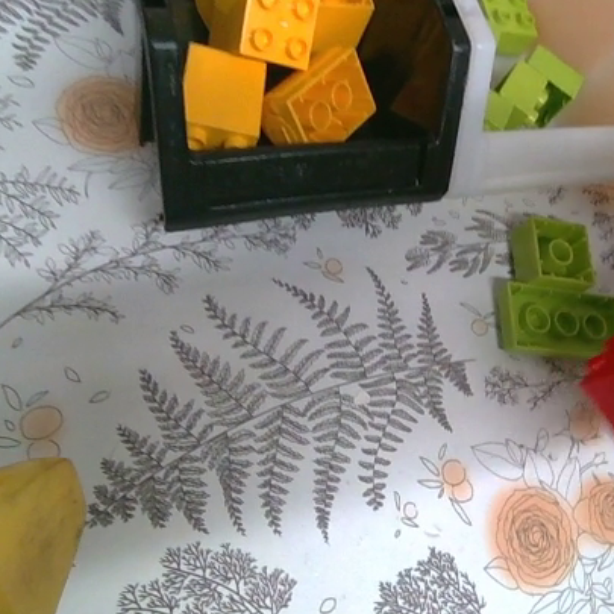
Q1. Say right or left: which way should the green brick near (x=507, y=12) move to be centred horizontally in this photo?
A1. left

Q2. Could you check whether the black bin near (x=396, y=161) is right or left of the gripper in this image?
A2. right

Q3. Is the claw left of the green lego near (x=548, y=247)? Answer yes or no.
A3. yes

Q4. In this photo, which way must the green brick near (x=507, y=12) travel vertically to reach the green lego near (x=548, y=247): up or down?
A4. down

